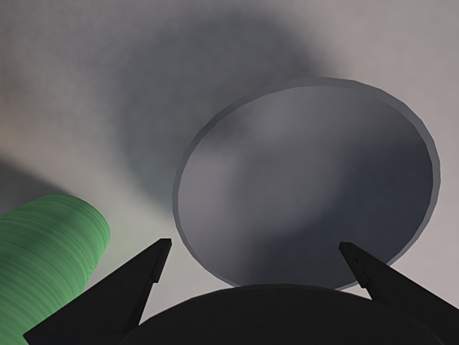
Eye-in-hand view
The bowl near x=305, y=183 lies at roughly 12.4 cm from the camera.
Measured from the camera, the cup near x=45, y=259 is 10.2 cm away.
Given the spot at pixel x=309, y=3 and the spot at pixel x=16, y=164, the farther one from the lens is the spot at pixel x=16, y=164.
The spot at pixel x=372, y=244 appears at a camera distance of 12.5 cm.
